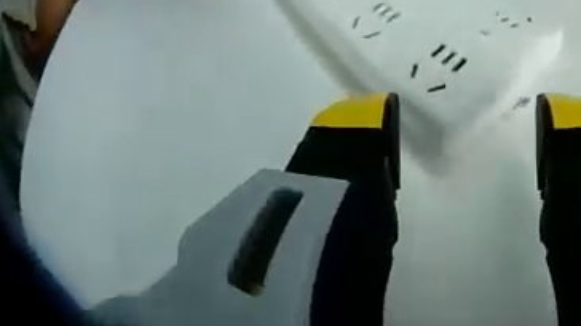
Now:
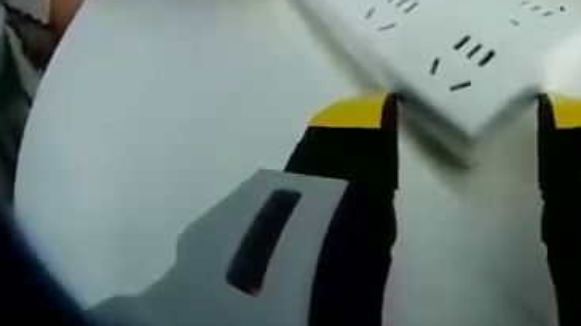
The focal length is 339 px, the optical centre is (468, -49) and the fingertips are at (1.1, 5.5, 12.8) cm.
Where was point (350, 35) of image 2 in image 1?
[337, 40]
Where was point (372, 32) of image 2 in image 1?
[358, 39]
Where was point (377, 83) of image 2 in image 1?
[363, 85]
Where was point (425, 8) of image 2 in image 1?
[406, 18]
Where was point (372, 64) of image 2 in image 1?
[359, 67]
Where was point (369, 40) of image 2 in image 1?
[355, 45]
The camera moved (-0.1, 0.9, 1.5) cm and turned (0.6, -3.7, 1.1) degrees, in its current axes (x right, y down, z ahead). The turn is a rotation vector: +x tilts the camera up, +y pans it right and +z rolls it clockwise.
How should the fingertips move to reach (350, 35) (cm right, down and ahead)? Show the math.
In image 1: (337, 40)
Lens distortion: too large to triangulate
Depth ~ 15.0 cm
Right of the camera ~ -5.6 cm
Down from the camera ~ 4.0 cm
Offset = (right, down, depth) - fingertips = (-5.6, 4.0, 15.0) - (1.1, 5.5, 12.8) = (-6.7, -1.5, 2.2) cm
Between the fingers? no
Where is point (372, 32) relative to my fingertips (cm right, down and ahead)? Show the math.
In image 1: (358, 39)
Lens distortion: too large to triangulate
Depth ~ 14.4 cm
Right of the camera ~ -4.3 cm
Down from the camera ~ 3.6 cm
Offset = (right, down, depth) - fingertips = (-4.3, 3.6, 14.4) - (1.1, 5.5, 12.8) = (-5.4, -1.9, 1.6) cm
Between the fingers? no
